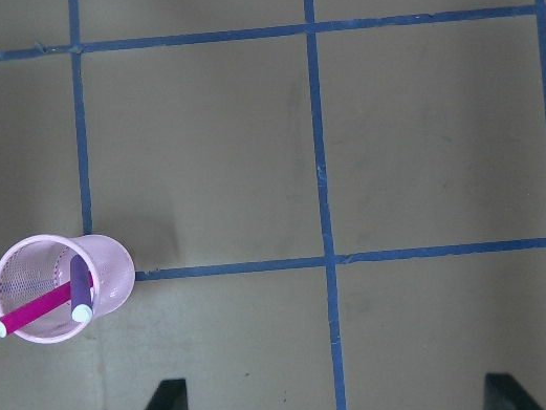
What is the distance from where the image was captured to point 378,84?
1.629 feet

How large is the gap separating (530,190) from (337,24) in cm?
26.0

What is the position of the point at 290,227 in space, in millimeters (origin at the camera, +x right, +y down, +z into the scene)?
(18, 23, 499)

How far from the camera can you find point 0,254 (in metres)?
0.517

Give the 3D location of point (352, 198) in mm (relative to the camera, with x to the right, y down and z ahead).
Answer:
(82, -6, 496)

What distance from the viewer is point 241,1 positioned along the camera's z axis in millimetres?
506

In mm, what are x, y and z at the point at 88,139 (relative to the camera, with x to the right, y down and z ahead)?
(-190, -67, 513)

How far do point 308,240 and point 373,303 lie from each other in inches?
3.64

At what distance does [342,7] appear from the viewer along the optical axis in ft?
1.641

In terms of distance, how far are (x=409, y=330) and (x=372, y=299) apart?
49 mm

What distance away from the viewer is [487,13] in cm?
49.2

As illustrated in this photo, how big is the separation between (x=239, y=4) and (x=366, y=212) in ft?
0.820

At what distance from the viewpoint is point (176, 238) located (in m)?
0.506

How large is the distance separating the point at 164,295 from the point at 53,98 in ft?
0.765

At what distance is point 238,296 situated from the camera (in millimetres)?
501

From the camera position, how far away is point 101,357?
0.508 meters

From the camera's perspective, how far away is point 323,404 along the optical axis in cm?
49.4

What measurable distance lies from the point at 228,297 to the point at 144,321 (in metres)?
0.091
